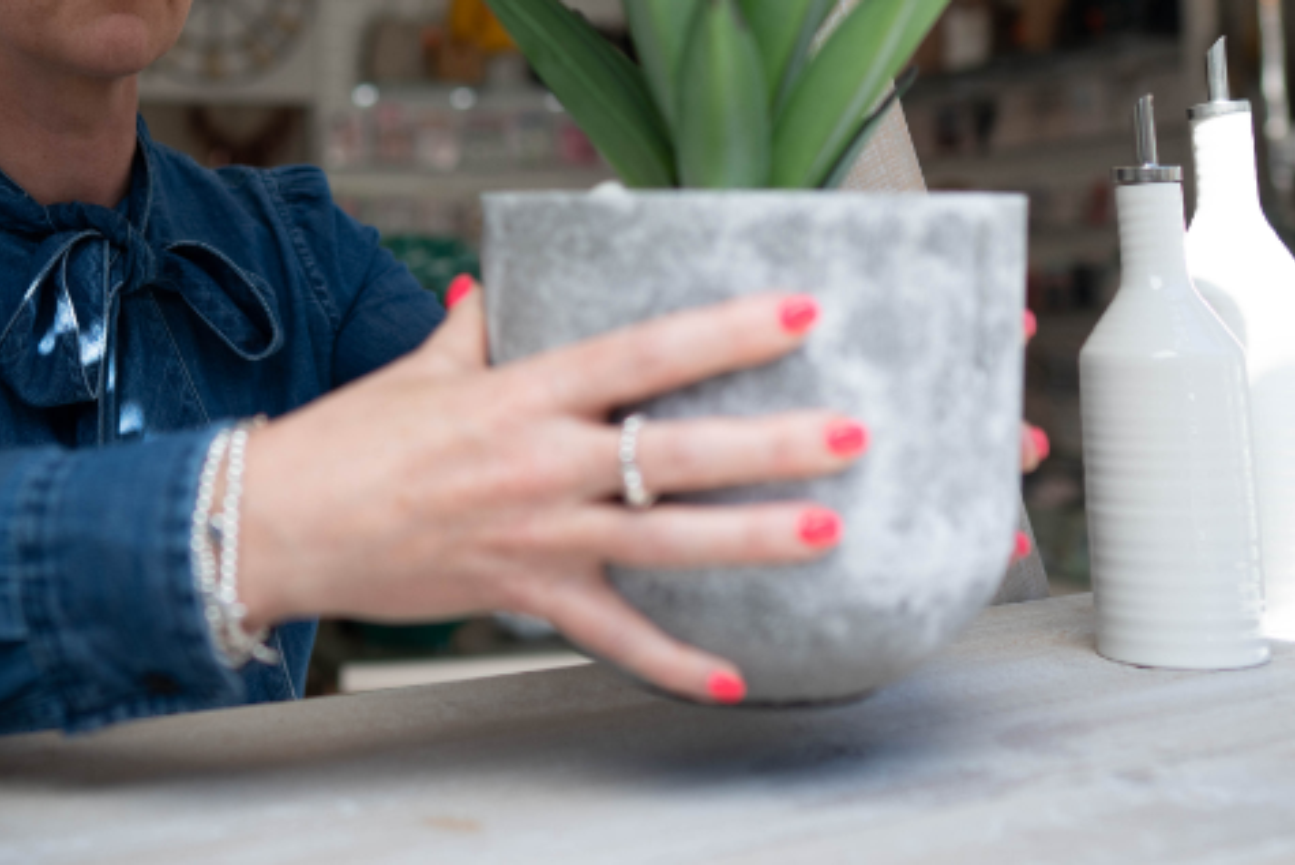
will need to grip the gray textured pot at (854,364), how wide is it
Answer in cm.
15.4 centimeters
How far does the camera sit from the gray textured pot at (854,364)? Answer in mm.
552 millimeters
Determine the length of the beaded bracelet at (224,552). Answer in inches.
2.5 inches
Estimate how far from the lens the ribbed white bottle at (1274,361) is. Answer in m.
0.783 meters
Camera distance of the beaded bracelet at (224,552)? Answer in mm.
554 millimeters
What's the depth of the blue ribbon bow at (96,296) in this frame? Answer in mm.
936 millimeters
